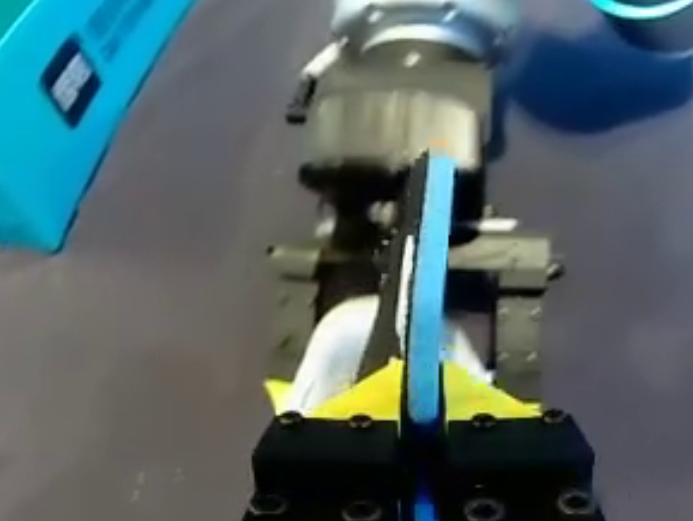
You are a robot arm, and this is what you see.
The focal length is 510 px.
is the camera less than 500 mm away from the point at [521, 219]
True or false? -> True.
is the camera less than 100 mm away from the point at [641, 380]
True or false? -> False.
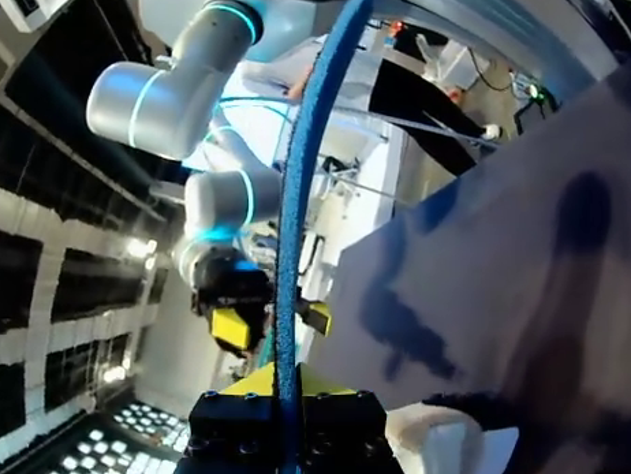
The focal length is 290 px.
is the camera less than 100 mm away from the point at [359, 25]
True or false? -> True.
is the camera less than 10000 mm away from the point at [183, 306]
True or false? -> True.
